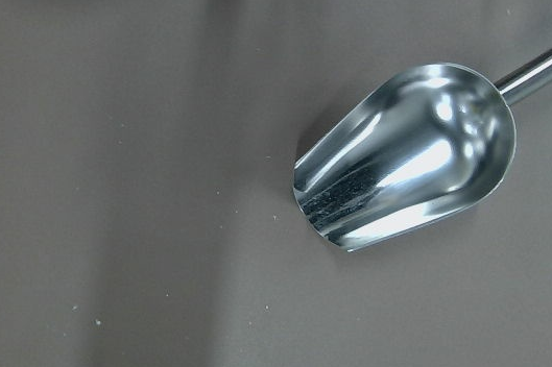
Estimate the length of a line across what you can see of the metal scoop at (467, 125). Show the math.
Actual span: about 8.8 cm
Endpoints: (443, 63), (493, 189)
Span in the image = sqrt((493 - 443)^2 + (189 - 63)^2) = 136 px
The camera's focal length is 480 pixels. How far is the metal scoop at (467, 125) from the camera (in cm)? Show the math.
Distance from the camera = focal length * actual span / span in the image = 480 * 8.8 / 136 = 31.1 cm
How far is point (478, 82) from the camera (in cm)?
30.7
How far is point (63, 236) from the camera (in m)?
0.340
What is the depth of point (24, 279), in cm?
33.9
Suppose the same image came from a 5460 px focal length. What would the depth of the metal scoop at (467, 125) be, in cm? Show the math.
Distance from the camera = focal length * actual span / span in the image = 5460 * 8.8 / 136 = 353.3 cm
